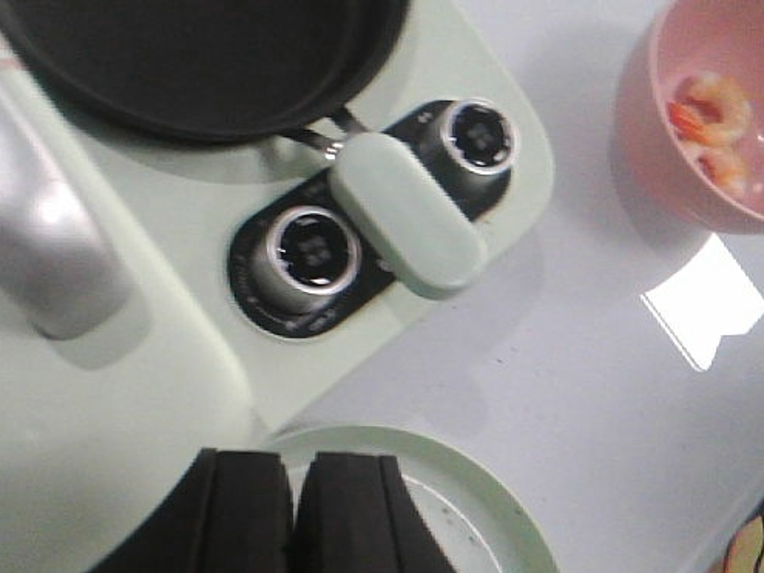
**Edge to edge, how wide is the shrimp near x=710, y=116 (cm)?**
4 cm

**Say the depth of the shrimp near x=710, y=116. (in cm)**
42 cm

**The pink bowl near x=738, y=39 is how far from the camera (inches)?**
16 in

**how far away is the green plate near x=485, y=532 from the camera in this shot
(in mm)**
327 mm

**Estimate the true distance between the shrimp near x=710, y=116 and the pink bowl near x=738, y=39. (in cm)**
4 cm

